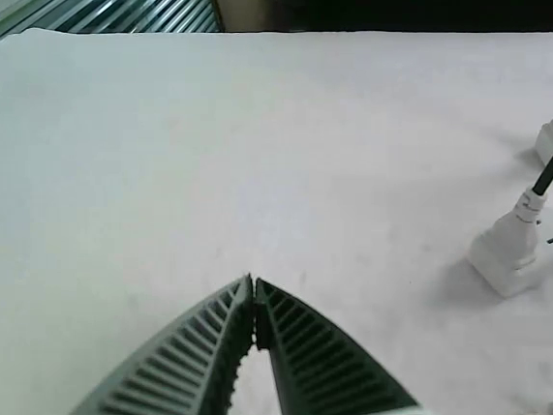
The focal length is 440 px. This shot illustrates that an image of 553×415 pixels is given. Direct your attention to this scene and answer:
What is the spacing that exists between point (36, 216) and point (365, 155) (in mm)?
187

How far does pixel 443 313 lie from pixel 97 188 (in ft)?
0.631

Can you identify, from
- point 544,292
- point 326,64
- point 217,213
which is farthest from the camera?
point 326,64

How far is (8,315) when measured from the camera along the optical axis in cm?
20.8

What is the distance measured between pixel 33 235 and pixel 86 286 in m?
0.050

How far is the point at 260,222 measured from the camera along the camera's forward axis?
22.7cm

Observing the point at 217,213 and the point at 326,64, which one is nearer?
the point at 217,213

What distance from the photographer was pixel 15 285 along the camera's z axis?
0.712 feet

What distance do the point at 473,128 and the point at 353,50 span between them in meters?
0.102

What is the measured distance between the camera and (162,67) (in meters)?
0.315

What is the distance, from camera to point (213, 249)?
0.722ft

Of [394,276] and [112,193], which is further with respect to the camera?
[112,193]

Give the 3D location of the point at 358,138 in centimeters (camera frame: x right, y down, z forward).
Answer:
(4.8, -4.0, 25.7)

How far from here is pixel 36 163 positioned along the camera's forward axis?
267 millimetres

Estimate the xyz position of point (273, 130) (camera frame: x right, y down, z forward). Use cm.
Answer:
(-0.2, -4.7, 26.7)

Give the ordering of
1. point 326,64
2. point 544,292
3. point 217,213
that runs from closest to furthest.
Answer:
point 544,292, point 217,213, point 326,64

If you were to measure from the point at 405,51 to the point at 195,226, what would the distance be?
189 mm

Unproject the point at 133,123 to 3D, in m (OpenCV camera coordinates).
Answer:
(-0.092, -0.054, 0.282)

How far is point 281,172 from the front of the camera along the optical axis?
247 mm

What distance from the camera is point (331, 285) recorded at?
20.3 centimetres

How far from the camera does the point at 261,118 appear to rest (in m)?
0.274

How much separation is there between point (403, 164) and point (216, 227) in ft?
0.352

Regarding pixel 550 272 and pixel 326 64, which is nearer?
pixel 550 272
